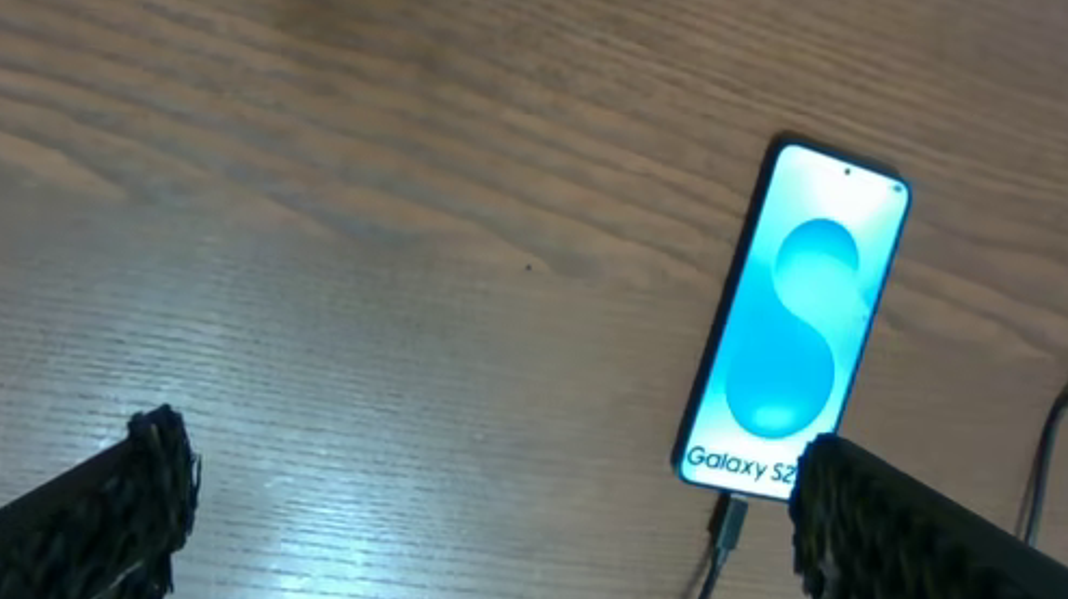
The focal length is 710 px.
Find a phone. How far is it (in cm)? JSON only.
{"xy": [831, 197], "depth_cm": 31.0}
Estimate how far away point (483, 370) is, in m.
0.288
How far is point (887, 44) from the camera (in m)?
0.318
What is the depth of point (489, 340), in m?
0.287
